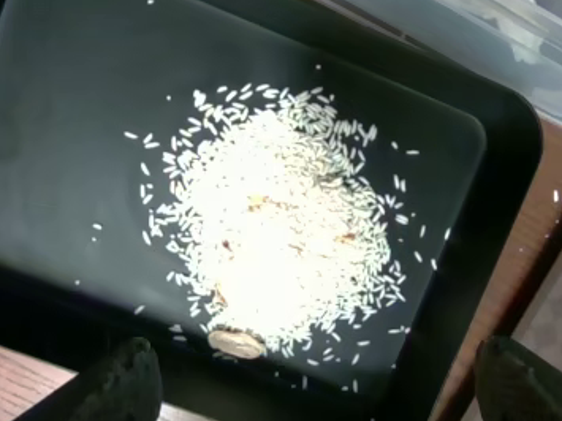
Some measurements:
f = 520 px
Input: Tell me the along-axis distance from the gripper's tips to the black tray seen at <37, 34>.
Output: about 18.3 centimetres
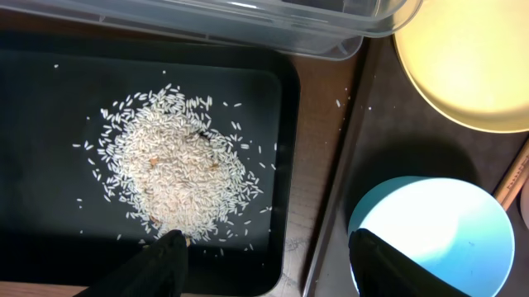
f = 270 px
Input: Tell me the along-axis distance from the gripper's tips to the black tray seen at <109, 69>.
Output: about 15.1 centimetres
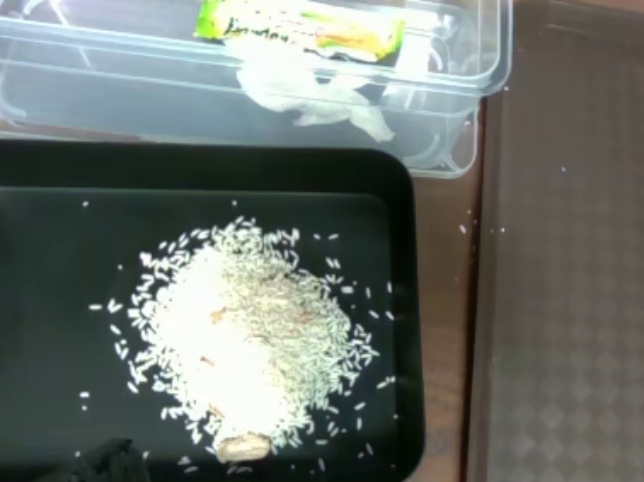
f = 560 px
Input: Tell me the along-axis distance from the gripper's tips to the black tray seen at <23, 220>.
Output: about 23.2 centimetres
